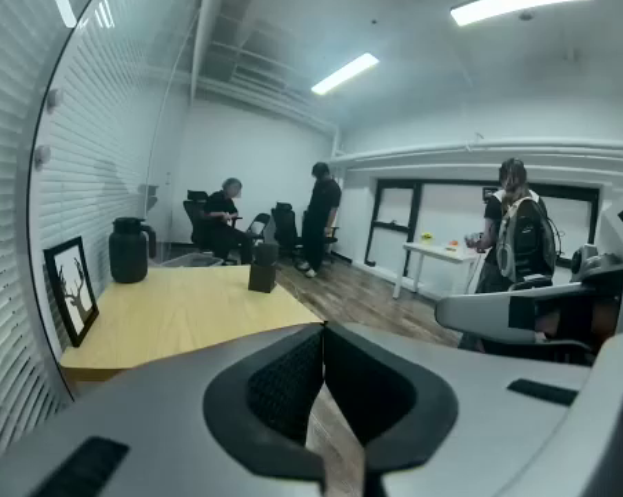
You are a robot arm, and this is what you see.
The range from the camera to the spot at column 284, row 231 is 3.68 metres.
The estimated depth of the spot at column 261, row 47 from the camera is 2.38 metres.
The camera sees the spot at column 323, row 73 at a depth of 2.83 metres.
Looking through the camera, the spot at column 325, row 300 is about 2.44 metres away.
The spot at column 425, row 91 is at a depth of 2.50 metres.
